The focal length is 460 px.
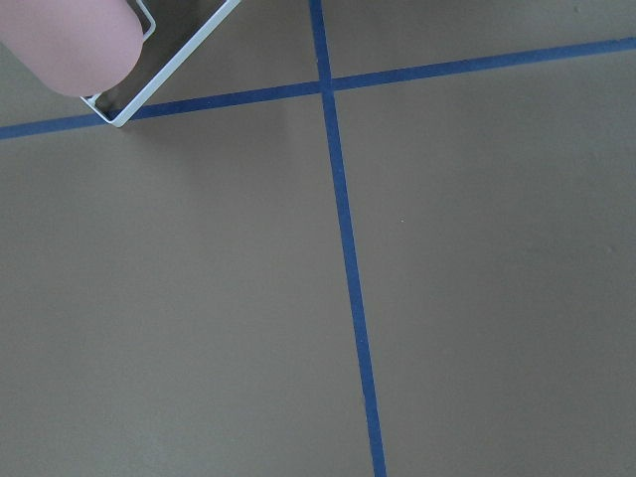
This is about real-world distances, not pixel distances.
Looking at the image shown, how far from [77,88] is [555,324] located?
391 millimetres

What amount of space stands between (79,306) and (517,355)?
0.357m

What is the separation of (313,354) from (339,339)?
0.079ft

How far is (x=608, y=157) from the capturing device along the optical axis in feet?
1.207

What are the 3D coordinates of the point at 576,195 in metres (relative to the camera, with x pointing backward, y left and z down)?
(-0.369, -0.206, -0.037)

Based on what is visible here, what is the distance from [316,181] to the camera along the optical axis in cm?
37.3

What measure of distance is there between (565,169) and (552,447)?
0.224m

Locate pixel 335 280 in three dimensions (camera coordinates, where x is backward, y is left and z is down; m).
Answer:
(-0.374, -0.014, 0.032)

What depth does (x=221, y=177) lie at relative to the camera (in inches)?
14.75

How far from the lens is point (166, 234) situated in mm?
376

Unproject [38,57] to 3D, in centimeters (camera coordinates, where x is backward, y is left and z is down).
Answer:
(-27.2, 16.6, -10.9)

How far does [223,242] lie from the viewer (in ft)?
1.231

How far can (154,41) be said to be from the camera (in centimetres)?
37.3

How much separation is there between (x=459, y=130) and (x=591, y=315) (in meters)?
0.182

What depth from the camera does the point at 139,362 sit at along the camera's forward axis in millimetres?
377

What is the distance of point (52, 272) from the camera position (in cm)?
37.8

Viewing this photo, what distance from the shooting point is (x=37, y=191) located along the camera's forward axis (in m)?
0.377

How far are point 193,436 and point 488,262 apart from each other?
27.8 cm
